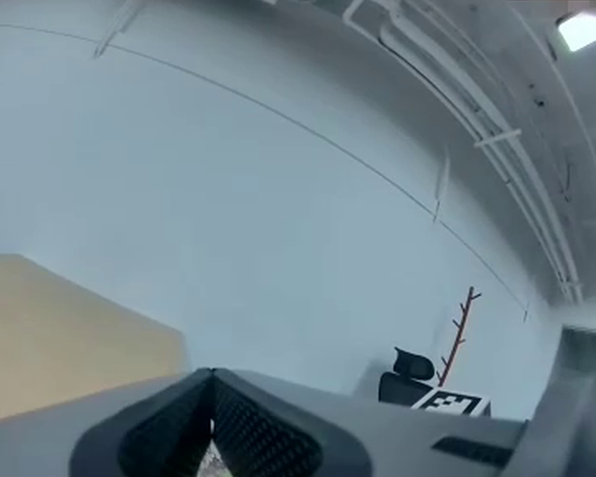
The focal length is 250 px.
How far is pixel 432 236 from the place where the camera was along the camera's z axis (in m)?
1.922

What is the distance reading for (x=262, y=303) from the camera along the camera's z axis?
129.2 cm

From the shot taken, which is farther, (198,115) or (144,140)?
(198,115)

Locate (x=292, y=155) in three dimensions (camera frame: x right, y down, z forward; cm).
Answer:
(-1.8, -47.6, 143.1)

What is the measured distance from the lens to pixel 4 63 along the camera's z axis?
641mm

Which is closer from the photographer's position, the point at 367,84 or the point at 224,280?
the point at 224,280

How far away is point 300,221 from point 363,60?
1492mm

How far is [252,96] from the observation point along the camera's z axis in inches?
53.45

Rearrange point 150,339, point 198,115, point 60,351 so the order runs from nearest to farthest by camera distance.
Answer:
1. point 60,351
2. point 150,339
3. point 198,115

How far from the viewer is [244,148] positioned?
130.4 centimetres

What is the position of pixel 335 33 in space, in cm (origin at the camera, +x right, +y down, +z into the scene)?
(41.1, -161.6, 177.2)

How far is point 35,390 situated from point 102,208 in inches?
38.37

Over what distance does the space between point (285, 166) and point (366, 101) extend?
92.1 centimetres

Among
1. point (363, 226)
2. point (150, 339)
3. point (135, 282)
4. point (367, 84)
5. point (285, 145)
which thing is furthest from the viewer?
point (367, 84)

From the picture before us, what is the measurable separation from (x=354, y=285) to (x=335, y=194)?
1.809 feet

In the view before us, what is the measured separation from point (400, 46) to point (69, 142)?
1.996 meters

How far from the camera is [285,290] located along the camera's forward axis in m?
1.355

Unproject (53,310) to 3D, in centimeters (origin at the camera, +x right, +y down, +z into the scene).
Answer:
(-76.1, 24.1, 52.1)

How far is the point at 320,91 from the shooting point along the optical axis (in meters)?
1.606

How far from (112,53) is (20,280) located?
138.7 centimetres

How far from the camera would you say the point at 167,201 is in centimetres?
109.9

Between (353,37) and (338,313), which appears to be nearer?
(338,313)

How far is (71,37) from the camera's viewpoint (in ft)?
2.844
